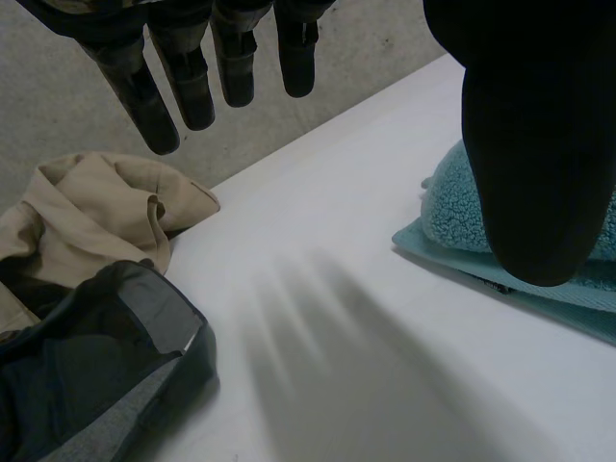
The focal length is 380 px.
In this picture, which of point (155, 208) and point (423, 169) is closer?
point (423, 169)

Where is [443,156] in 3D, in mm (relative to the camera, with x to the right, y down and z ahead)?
(131, -76, 367)

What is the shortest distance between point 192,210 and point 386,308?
386 millimetres

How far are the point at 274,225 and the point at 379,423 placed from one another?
0.876 feet

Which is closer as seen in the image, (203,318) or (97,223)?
(203,318)

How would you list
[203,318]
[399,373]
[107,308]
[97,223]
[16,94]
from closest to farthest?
[399,373] → [203,318] → [107,308] → [97,223] → [16,94]

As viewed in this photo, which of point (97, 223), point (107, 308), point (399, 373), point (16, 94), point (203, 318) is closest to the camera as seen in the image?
point (399, 373)

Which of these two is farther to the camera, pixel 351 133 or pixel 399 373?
pixel 351 133

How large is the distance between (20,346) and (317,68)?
615mm

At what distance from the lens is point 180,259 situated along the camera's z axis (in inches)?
17.86

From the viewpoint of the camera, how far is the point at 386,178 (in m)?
0.385

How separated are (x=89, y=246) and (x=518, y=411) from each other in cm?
39.3

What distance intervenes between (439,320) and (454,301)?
0.051ft

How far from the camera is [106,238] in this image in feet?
1.294

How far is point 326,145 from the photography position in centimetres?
58.5

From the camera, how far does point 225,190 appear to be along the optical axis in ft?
2.112

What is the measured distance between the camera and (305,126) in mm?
727

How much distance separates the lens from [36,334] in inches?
11.67

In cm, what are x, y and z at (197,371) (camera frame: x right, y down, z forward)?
(-6.5, 8.0, 22.1)

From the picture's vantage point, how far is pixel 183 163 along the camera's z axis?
67.9 centimetres

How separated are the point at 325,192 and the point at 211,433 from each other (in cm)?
27.7

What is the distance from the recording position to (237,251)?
1.314ft

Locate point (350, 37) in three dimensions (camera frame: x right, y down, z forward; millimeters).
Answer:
(77, -366, 697)
